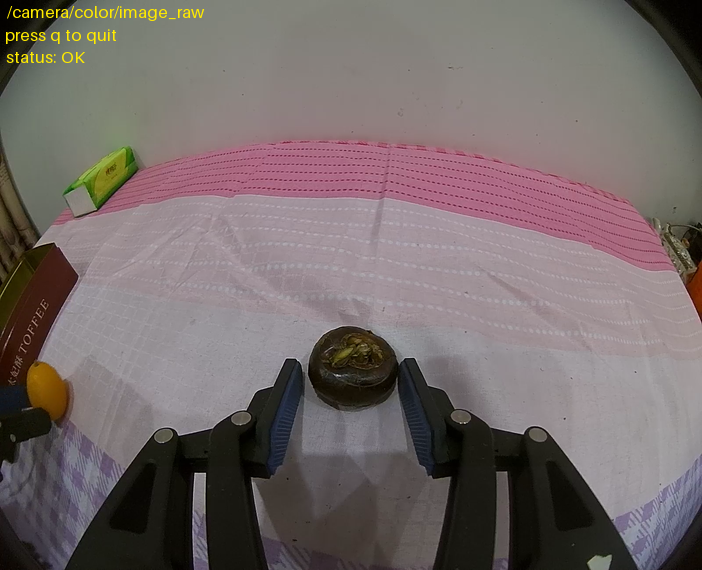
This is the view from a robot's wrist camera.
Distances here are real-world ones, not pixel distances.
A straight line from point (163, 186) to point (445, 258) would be 35.1cm long.
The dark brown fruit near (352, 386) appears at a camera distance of 10.2cm.
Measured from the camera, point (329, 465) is 9.7cm away.
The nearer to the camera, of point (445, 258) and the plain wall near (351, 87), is point (445, 258).
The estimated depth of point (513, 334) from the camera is 13.3cm.
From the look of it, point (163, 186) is 27.6cm from the camera.
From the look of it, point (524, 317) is 14.0cm from the camera.
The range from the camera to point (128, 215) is 23.8cm.
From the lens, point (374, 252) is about 17.5cm away.
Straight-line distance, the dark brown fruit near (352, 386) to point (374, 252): 9.8cm.
